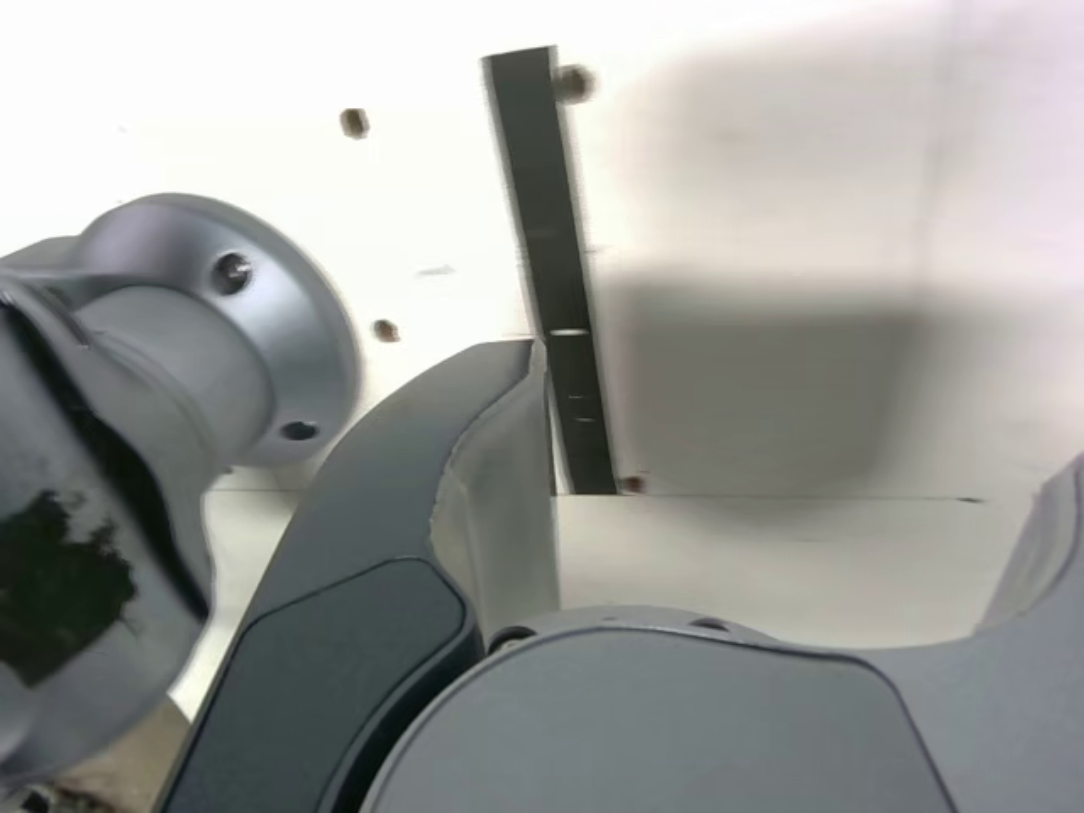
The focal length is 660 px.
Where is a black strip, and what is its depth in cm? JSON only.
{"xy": [525, 109], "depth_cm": 17.7}
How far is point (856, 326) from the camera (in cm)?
19.2
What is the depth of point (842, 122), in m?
0.164
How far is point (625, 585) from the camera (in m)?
0.274
